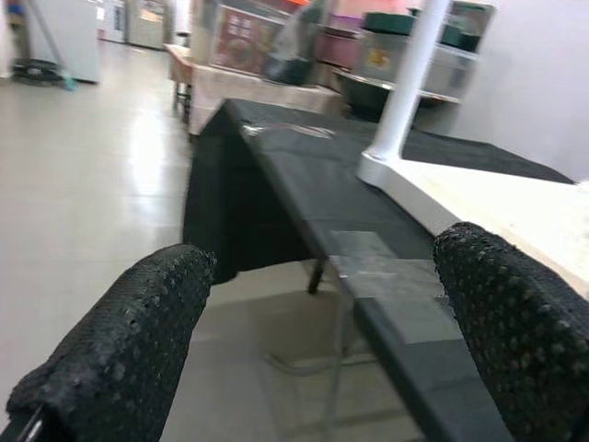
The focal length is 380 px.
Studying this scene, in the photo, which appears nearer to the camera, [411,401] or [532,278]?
[532,278]

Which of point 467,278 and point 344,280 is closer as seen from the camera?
point 467,278

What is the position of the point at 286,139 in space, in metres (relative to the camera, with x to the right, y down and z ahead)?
(-0.023, -0.130, 0.612)

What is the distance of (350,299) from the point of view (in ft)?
0.95

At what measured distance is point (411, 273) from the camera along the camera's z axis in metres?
0.32

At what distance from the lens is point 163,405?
73mm

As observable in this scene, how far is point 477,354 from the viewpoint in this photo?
81mm

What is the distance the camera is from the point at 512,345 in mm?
69

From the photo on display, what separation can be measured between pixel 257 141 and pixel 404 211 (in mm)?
255

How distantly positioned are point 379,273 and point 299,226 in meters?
0.11

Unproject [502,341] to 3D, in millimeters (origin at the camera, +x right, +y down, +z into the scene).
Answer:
(39, 23, 72)

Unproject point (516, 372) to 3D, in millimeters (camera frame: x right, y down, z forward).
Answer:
(39, 28, 68)

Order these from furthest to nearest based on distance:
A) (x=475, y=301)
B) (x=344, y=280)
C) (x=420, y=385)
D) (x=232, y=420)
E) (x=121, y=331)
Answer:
1. (x=232, y=420)
2. (x=344, y=280)
3. (x=420, y=385)
4. (x=475, y=301)
5. (x=121, y=331)

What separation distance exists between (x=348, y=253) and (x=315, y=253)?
3.9 cm

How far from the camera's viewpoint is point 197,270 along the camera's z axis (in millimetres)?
94

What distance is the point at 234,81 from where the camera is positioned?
4.103 ft

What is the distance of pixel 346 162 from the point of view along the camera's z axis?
0.58m

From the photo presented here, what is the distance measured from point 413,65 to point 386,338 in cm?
36.6

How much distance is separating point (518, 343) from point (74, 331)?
0.08 meters

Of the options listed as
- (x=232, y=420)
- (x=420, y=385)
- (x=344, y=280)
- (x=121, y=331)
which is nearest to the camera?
(x=121, y=331)

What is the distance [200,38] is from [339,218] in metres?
1.11

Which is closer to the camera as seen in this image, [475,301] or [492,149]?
[475,301]

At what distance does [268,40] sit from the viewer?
1.26 m
